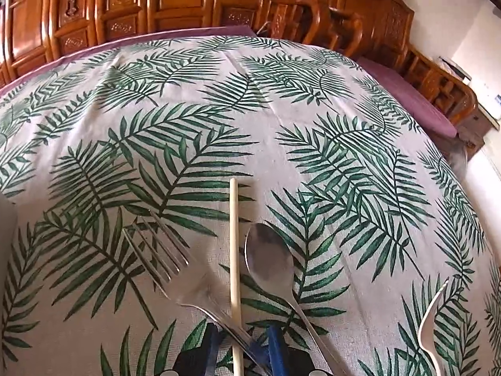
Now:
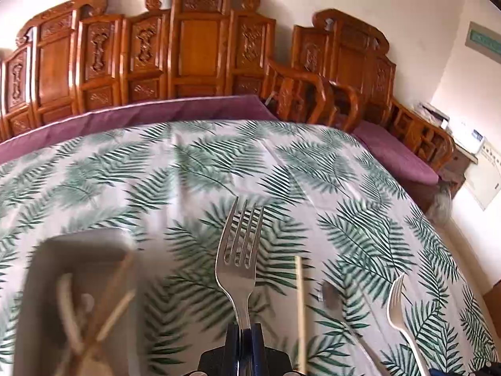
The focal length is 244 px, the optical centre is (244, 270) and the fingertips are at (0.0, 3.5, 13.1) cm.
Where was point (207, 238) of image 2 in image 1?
[96, 164]
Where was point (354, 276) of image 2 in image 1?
[328, 220]
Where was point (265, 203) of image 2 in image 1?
[198, 111]
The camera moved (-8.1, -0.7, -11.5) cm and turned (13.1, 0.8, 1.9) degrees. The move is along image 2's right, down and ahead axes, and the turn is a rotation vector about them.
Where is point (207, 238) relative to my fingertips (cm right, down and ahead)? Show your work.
In image 1: (96, 164)
Lens distortion: too large to triangulate
Estimated depth ≈ 28.8 cm
Right of the camera = (x - centre x) × depth / focal length = (207 - 244) × 28.8 / 244 = -4.4 cm
Down from the camera = (y - centre y) × depth / focal length = (238 - 270) × 28.8 / 244 = -3.8 cm
Offset = (right, down, depth) - fingertips = (-4.4, -3.8, 28.8) - (0.0, 3.5, 13.1) = (-4.4, -7.3, 15.7) cm
Would closing now pinch that exact spot? no
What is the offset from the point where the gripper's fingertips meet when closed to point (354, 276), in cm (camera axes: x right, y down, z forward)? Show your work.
In image 1: (328, 220)
Lens distortion: too large to triangulate
Estimated depth ≈ 28.9 cm
Right of the camera ≈ 14.0 cm
Down from the camera ≈ 0.8 cm
Offset = (right, down, depth) - fingertips = (14.0, 0.8, 28.9) - (0.0, 3.5, 13.1) = (14.0, -2.7, 15.8) cm
Would closing now pinch that exact spot? no
